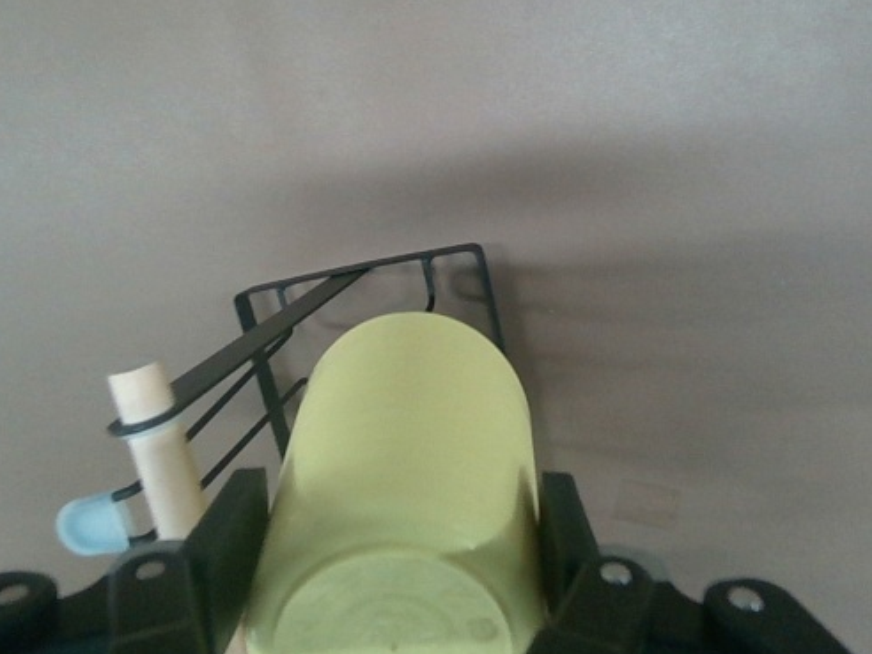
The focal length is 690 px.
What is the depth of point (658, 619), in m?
0.107
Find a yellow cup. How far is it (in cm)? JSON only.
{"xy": [399, 560], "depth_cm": 11.5}
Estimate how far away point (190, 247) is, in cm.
35.9
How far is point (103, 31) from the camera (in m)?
0.343
